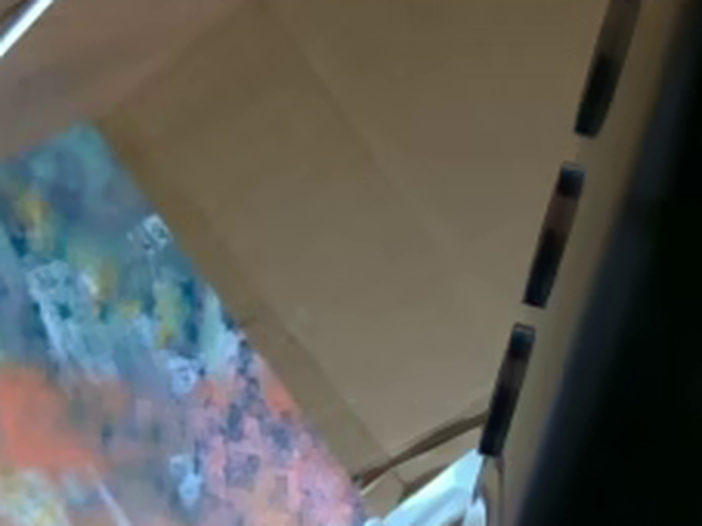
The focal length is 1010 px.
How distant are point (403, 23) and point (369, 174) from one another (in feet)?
0.441

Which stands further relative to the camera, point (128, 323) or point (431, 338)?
point (128, 323)

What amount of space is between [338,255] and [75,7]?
1.456 feet

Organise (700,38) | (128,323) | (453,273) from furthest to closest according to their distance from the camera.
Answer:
(128,323), (453,273), (700,38)

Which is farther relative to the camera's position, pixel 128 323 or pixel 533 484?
pixel 128 323

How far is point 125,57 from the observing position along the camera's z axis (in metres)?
0.766

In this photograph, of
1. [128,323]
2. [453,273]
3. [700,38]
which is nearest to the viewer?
[700,38]

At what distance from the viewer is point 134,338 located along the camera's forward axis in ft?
3.479

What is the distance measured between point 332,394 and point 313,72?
1.035 ft

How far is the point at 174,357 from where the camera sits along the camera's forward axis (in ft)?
3.460

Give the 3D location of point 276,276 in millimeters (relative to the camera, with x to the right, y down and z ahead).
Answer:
(-71, 15, 972)

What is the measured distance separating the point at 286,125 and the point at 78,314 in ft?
1.075

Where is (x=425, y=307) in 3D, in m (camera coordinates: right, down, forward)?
(0.069, 0.043, 0.944)

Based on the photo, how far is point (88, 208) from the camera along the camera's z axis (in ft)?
3.334

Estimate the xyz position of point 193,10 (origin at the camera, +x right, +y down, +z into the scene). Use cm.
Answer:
(-11.8, -18.7, 77.8)

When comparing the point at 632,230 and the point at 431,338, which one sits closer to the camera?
the point at 632,230

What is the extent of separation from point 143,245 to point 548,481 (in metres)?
0.988

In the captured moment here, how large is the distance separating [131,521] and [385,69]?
2.010 ft

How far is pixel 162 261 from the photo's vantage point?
1.016m

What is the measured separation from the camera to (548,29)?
82.8 cm

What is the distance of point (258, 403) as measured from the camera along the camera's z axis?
104.7 centimetres

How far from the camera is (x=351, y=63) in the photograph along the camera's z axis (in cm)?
88.0

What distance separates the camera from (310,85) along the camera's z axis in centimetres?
89.6
